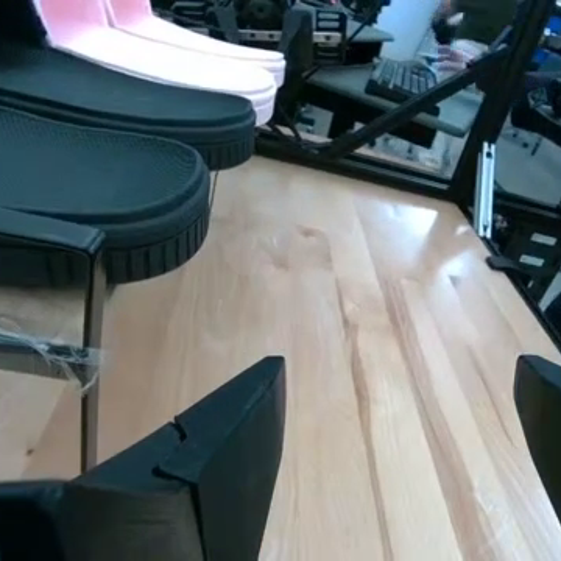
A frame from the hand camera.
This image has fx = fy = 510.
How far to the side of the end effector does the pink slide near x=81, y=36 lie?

It's 176 mm to the left.

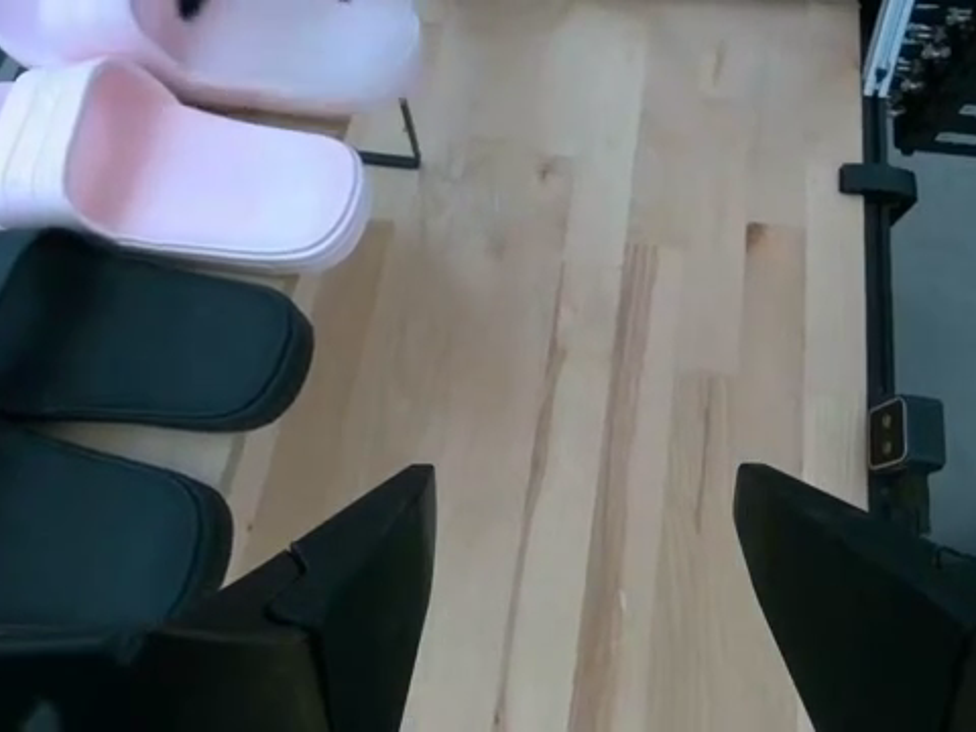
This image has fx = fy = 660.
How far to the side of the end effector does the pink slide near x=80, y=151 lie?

It's 236 mm to the left.

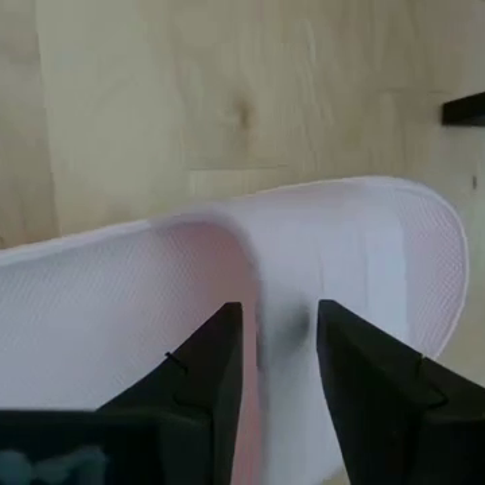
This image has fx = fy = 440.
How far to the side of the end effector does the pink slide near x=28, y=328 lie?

It's 74 mm to the left.

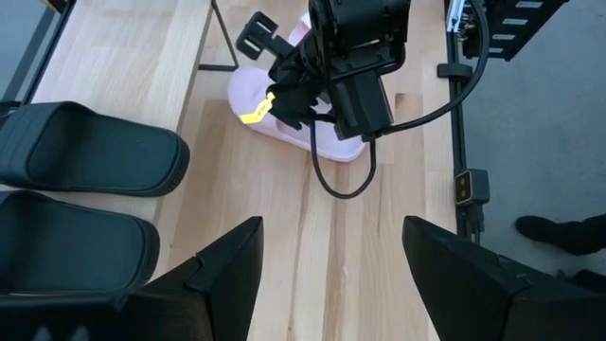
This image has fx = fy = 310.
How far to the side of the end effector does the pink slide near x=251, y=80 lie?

It's 99 mm to the left.

